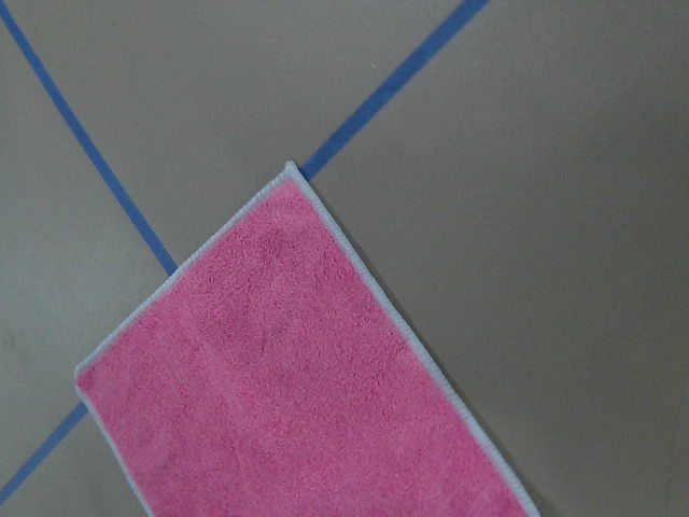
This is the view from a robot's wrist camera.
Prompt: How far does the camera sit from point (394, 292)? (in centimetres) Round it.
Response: 27 centimetres

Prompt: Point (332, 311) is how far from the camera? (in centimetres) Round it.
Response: 28 centimetres

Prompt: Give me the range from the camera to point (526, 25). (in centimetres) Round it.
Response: 24 centimetres

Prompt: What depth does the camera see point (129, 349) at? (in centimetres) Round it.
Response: 35 centimetres

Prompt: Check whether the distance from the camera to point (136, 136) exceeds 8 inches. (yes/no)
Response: Yes

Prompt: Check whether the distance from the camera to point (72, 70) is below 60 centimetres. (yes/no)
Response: Yes

